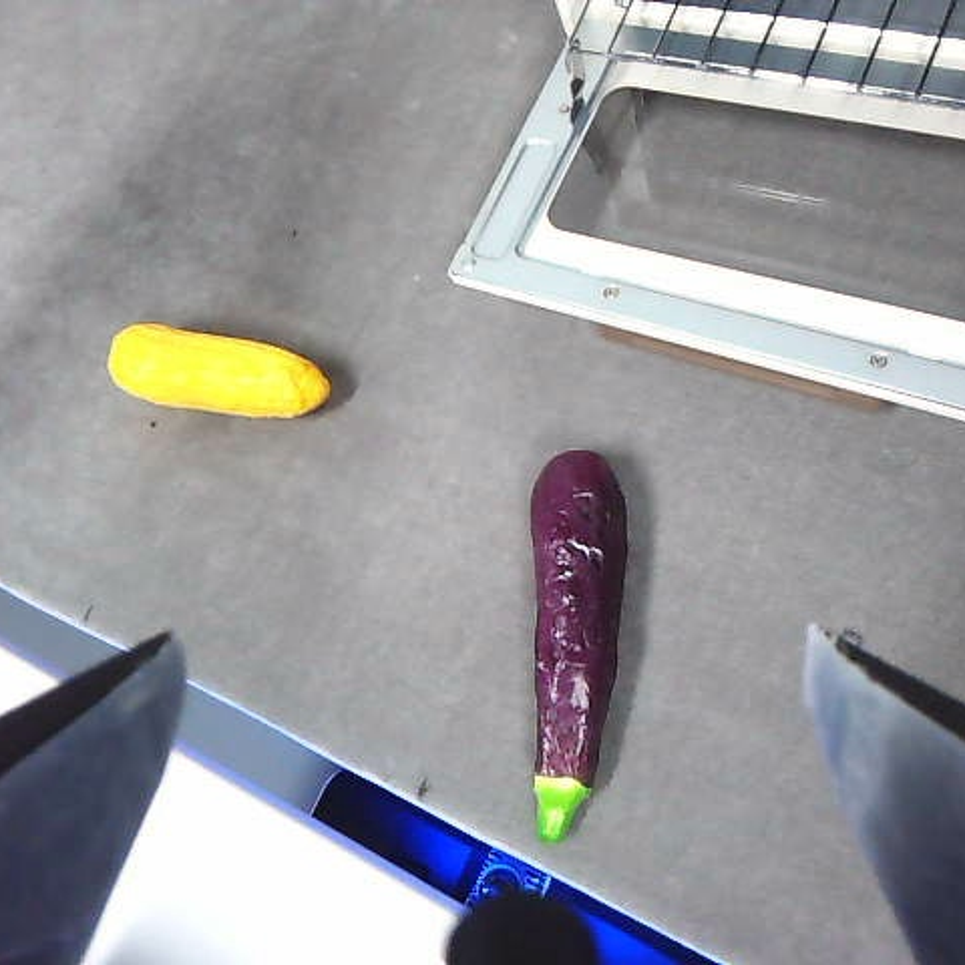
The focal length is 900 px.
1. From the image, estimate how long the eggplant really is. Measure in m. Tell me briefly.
Best guess, 0.158m.
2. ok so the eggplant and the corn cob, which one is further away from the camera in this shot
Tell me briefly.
My answer is the corn cob.
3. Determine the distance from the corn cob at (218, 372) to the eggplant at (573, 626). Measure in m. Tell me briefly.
Roughly 0.236m.
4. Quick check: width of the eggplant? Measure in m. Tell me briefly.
My estimate is 0.036m.
